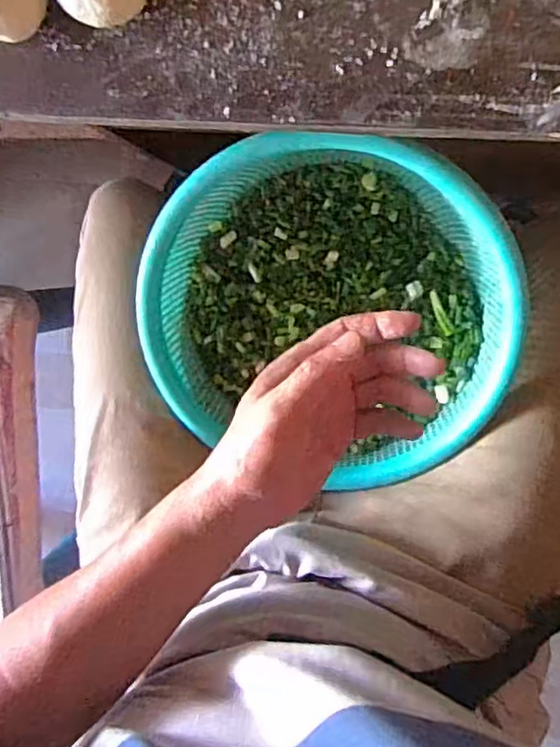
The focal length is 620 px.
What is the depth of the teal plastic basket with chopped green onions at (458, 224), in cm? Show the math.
Endpoints: (136, 312), (528, 312)
True size ≈ 32.9 cm
Size in pixels = 528 − 136 = 392 px
Distance from the camera = focal length × true size / size in pixels = 620 × 32.9 / 392 = 52.0 cm
